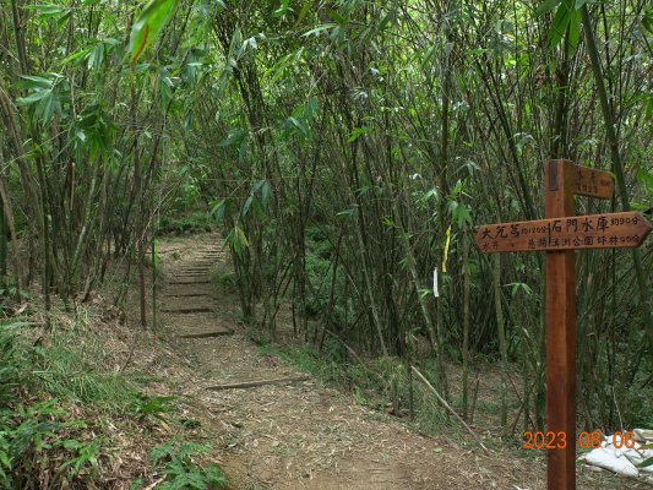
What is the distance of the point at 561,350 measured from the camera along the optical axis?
2.00 meters

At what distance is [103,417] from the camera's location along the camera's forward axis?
2492mm

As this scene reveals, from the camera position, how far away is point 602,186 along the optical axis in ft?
7.19

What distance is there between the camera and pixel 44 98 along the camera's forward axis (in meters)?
2.25

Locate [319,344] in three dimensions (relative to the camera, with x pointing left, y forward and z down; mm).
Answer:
(73, 5343, 975)

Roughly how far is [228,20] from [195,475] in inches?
132

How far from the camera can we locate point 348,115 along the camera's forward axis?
4145 millimetres

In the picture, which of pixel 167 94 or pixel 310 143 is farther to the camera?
pixel 310 143

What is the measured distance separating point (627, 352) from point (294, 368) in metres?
2.53

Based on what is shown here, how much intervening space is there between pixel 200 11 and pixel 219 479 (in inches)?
85.4

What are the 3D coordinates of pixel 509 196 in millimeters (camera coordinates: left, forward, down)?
(-1292, 3906, -343)

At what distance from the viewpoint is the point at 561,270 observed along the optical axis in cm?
201

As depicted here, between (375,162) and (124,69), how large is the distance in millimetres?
1974

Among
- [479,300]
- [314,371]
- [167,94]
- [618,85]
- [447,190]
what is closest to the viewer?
[167,94]

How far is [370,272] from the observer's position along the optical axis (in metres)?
4.68

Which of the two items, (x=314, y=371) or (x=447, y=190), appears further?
(x=314, y=371)

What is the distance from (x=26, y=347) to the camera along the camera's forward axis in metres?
2.57

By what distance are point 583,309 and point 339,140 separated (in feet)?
7.35

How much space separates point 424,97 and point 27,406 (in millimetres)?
3302

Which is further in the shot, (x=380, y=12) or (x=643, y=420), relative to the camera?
(x=643, y=420)

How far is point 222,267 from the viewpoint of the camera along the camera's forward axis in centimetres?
771

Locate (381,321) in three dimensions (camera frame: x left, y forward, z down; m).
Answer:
(-0.49, 4.93, 0.69)

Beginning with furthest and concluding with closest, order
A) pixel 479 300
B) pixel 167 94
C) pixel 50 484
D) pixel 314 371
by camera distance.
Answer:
pixel 479 300
pixel 314 371
pixel 167 94
pixel 50 484
